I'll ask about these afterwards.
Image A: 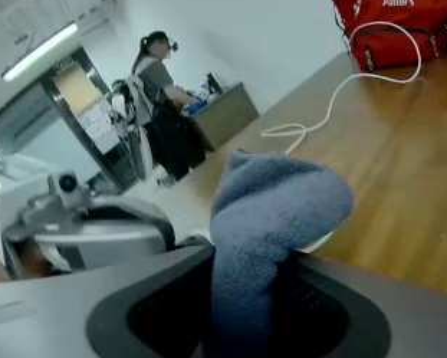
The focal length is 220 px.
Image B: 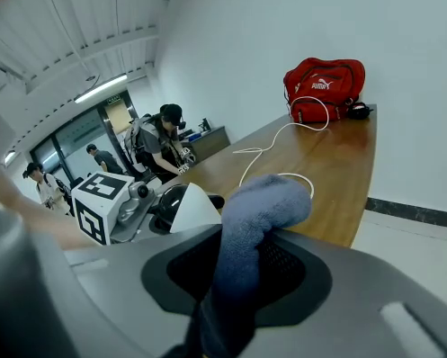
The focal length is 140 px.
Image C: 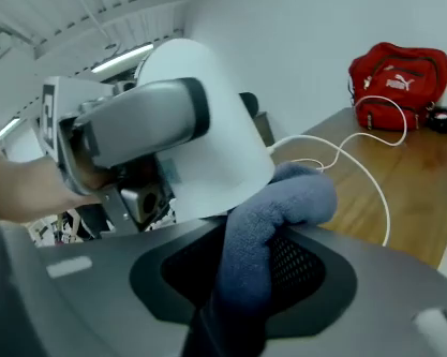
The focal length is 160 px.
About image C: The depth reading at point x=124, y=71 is 3.21 m.
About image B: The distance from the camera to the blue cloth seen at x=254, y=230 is 0.08 m.
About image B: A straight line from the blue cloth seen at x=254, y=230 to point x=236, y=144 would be 0.61 m long.
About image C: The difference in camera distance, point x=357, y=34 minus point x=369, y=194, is 0.15 m.
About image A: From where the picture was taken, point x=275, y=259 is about 0.09 m away.
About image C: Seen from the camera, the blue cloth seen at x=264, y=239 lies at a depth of 0.08 m.
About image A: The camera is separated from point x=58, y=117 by 3.39 m.
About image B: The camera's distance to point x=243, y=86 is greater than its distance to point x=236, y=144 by 0.39 m.
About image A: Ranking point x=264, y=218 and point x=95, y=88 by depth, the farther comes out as point x=95, y=88.
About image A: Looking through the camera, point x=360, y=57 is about 0.46 m away.
